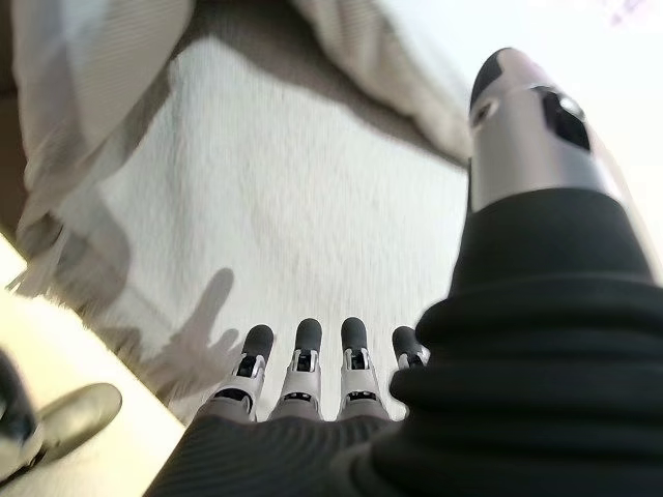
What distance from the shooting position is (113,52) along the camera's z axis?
0.232 metres

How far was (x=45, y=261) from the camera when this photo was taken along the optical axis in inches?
11.67

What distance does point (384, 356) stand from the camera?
289 mm

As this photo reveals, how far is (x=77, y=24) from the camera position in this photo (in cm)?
22.2

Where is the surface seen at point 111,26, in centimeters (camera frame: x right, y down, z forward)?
(-15.7, -16.3, 22.8)

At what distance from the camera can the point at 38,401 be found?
15.38 inches

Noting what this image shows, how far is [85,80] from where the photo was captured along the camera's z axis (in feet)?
0.762

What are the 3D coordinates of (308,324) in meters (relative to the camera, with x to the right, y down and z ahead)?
(-0.010, 0.035, 0.156)

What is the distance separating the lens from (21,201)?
0.311m

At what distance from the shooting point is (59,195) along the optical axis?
0.273 meters

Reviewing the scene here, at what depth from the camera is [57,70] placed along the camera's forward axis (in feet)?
0.741
